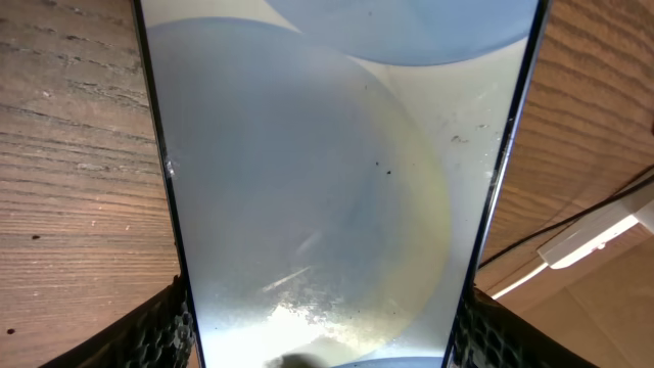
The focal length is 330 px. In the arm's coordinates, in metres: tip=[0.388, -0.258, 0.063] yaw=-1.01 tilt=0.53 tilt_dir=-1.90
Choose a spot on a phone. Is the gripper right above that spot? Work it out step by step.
Phone: pixel (317, 174)
Going straight down, the gripper lands at: (324, 302)
Gap right in the image ≈ 0.003 m
Gap up in the image ≈ 0.039 m
Image right, in the arm's axes = (cos(yaw), sin(yaw)) = (cos(-1.01), sin(-1.01)) = (0.532, -0.847)
Image up, in the arm's axes = (-sin(yaw), cos(yaw)) = (0.847, 0.532)
Move = gap right · image right + gap up · image up = 0.003 · (0.532, -0.847) + 0.039 · (0.847, 0.532) = (0.035, 0.018) m
Target = tip + move = (0.388, -0.258) + (0.035, 0.018) = (0.423, -0.240) m
Distance to move = √(0.035² + 0.018²) = 0.039 m
Lined up (within 0.02 m)? 0.039 ≥ 0.02, so no
